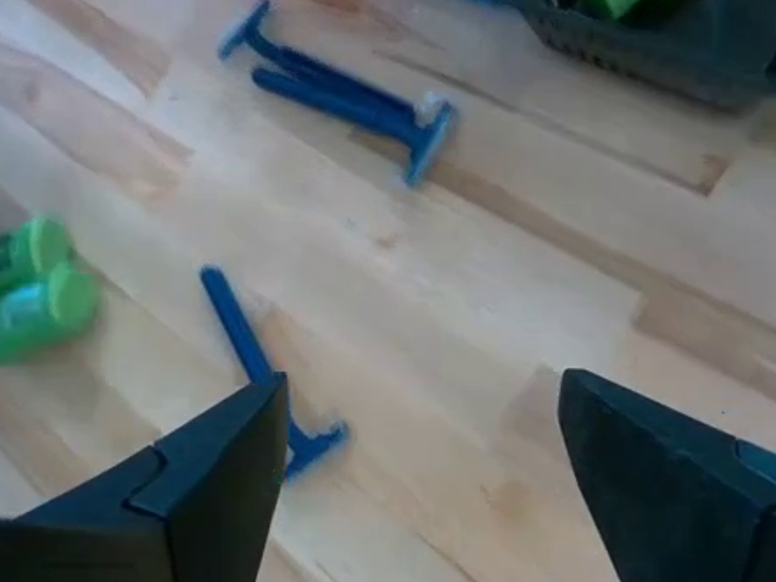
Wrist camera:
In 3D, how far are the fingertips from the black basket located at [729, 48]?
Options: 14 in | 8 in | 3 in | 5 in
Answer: 8 in
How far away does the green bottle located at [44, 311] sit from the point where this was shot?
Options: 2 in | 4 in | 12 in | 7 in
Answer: 12 in
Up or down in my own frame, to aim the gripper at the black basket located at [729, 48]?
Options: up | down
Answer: up
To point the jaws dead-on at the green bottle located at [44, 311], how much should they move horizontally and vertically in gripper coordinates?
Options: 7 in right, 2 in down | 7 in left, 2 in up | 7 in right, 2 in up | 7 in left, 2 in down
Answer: 7 in left, 2 in down
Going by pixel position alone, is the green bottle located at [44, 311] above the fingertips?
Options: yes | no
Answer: yes
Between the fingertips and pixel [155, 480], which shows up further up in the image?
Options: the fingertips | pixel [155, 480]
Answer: the fingertips
